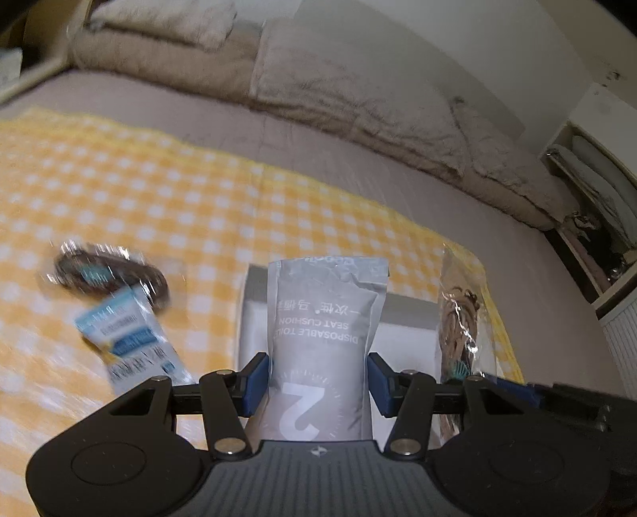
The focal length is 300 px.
What depth does the camera see the spot at pixel (x=400, y=317) at?
34.7 cm

What depth does the camera see the spot at pixel (x=260, y=176) at?
42.8 cm

What depth does the camera see the spot at pixel (x=127, y=138) at?
34.4 cm

What depth does the camera see the spot at pixel (x=340, y=276) at?
15.6 cm

What depth does the camera see the spot at pixel (x=321, y=218) at?
42.9 cm

What depth does the camera see the spot at pixel (x=437, y=317) at?
36.6 cm

Can you estimate how far the spot at pixel (x=321, y=218) is from the spot at pixel (x=372, y=310)?
30.1 cm

